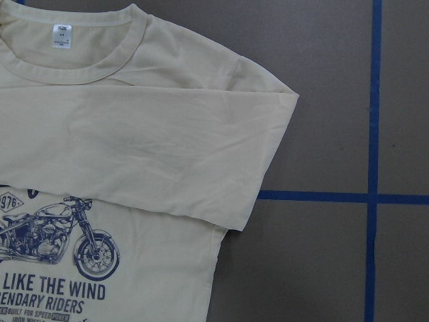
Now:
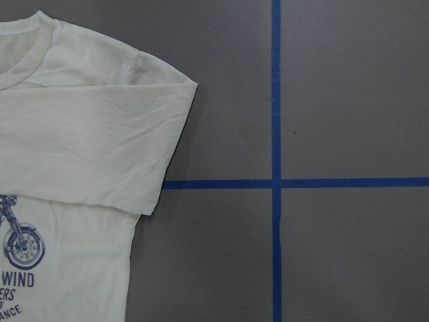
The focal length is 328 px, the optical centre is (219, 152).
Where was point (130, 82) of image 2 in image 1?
[226, 87]
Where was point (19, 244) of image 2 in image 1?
[91, 252]
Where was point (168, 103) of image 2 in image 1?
[267, 113]
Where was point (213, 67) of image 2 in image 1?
[315, 78]
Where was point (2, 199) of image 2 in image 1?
[75, 202]
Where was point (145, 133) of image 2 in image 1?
[241, 143]
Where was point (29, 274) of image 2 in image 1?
[100, 286]
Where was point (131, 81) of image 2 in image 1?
[228, 87]
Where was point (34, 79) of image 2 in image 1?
[121, 75]
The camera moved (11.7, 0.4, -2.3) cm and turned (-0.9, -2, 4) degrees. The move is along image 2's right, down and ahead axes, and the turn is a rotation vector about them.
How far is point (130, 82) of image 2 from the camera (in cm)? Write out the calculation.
Same point in image 1: (226, 87)
Lens distortion: small
With the camera's turn undone = (226, 87) rotated by (0.9, 2, -4) degrees = (233, 81)
Parallax in x = 233 - 130 = 103 px
Pixels from centre = 233 - 219 = 14 px
Depth = (focal length × move right - pixels from centre × move ahead) / parallax = (328 × 11.7 - 14 × (-2.3)) / 103 = (3837.6 - (-32.2)) / 103 = 3869.8 / 103 = 37.6 cm
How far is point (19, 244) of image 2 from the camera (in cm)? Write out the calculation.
Same point in image 1: (91, 252)
Lens distortion: small
With the camera's turn undone = (91, 252) rotated by (0.9, 2, -4) degrees = (112, 253)
Parallax in x = 112 - 19 = 93 px
Pixels from centre = 112 - 219 = -107 px
Depth = (focal length × move right - pixels from centre × move ahead) / parallax = (328 × 11.7 - (-107) × (-2.3)) / 93 = (3837.6 - 246.1) / 93 = 3591.5 / 93 = 38.6 cm
